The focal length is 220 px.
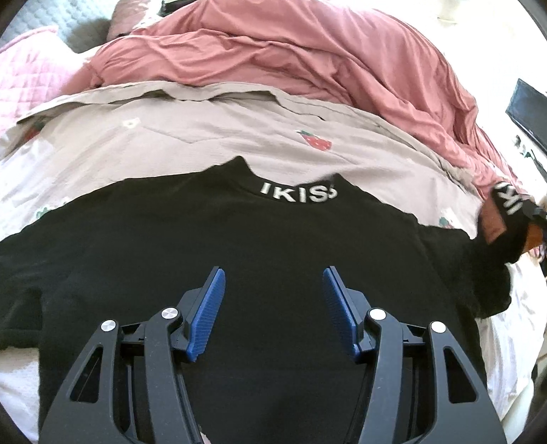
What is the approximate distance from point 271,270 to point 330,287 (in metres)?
0.067

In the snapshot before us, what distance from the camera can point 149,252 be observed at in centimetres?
14.7

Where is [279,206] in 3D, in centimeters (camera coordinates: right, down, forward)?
(0.6, -1.5, 21.7)

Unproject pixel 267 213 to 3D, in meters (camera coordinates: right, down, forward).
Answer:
(-0.006, -0.008, 0.206)

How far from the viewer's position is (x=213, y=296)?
0.307 feet

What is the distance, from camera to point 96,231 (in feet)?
0.467

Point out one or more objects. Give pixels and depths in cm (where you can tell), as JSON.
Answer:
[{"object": "rumpled dusty-red duvet", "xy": [273, 47], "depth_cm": 38.4}, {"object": "beige strawberry-print sheet", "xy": [202, 135], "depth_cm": 28.5}, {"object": "pink quilted pillow", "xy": [18, 82]}, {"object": "dark screen", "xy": [535, 114]}, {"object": "black sweater", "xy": [202, 234], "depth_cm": 17.2}]

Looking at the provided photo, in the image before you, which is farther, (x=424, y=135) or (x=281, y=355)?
(x=424, y=135)

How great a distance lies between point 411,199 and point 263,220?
271mm

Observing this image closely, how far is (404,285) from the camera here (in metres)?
0.184

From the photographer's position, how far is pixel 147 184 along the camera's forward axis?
186 millimetres

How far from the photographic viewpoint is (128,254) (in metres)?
0.140

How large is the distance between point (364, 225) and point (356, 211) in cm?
2.1

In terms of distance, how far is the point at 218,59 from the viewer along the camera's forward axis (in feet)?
1.205

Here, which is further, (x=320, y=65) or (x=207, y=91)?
(x=320, y=65)

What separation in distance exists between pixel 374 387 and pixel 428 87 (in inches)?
30.96

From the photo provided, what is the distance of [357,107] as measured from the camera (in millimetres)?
501
